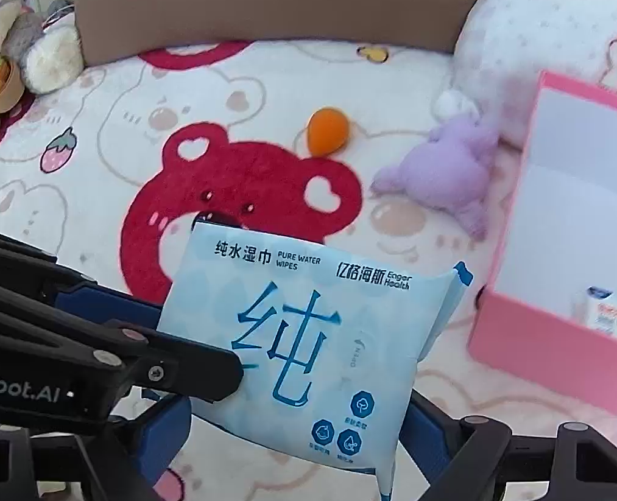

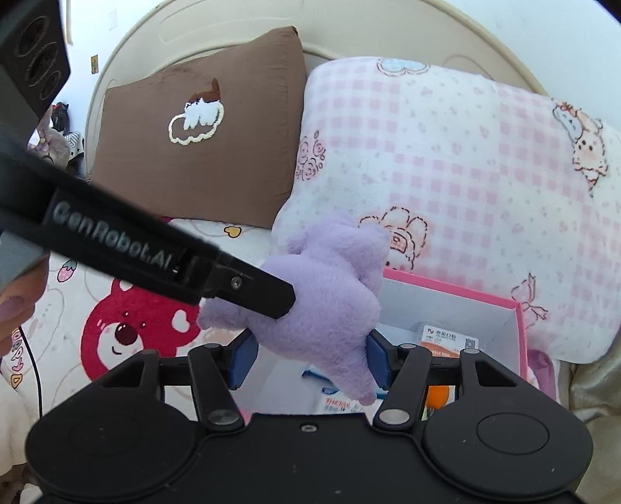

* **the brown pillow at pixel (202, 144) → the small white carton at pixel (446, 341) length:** 50 cm
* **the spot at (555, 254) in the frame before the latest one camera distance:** 34 cm
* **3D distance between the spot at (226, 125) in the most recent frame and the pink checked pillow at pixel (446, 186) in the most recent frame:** 36 cm
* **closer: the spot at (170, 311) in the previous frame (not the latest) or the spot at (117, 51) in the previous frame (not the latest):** the spot at (170, 311) in the previous frame (not the latest)
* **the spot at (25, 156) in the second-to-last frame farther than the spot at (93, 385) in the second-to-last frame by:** 47 cm
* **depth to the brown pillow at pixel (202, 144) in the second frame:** 46 cm
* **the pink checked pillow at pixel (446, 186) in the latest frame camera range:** 33 cm
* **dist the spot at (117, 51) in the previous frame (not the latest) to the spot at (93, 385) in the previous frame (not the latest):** 67 cm
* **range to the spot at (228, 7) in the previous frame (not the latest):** 52 cm
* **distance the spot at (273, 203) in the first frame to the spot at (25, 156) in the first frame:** 41 cm
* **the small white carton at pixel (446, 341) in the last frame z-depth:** 33 cm
